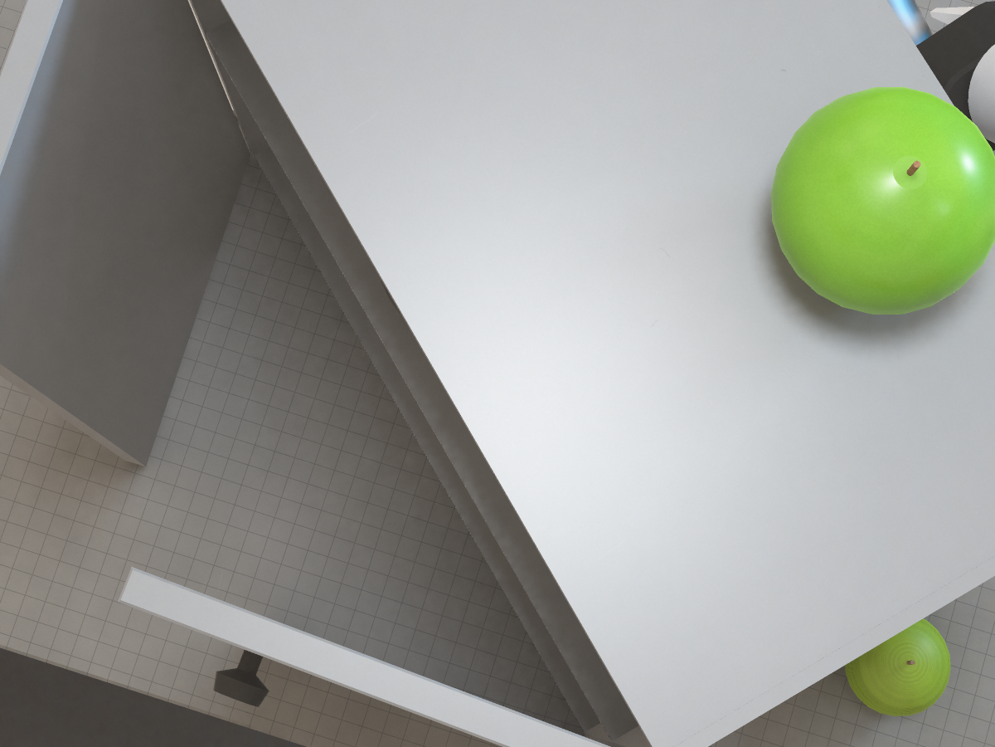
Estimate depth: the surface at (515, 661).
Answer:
1139 millimeters
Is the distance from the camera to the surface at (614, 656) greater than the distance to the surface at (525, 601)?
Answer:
no
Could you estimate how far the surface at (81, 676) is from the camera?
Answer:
1929 millimeters
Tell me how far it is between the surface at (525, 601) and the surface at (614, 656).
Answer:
447 millimeters
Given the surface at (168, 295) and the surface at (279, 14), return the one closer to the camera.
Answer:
the surface at (279, 14)
